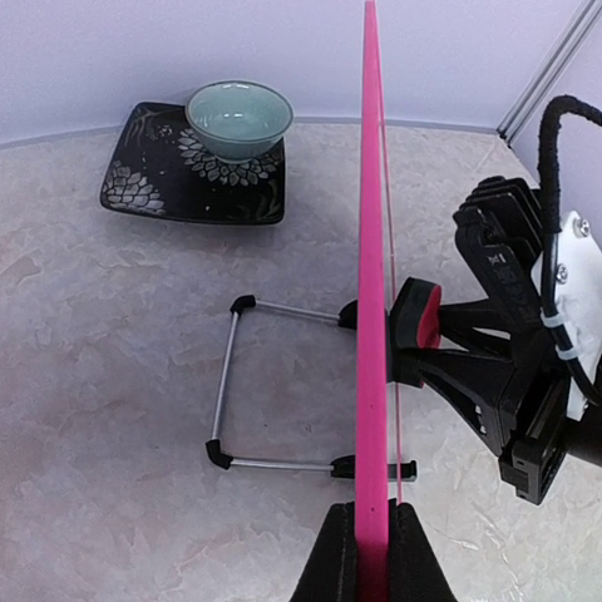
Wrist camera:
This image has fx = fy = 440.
gripper move toward the black floral square plate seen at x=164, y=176	217mm to the left, 18mm up and 390mm forward
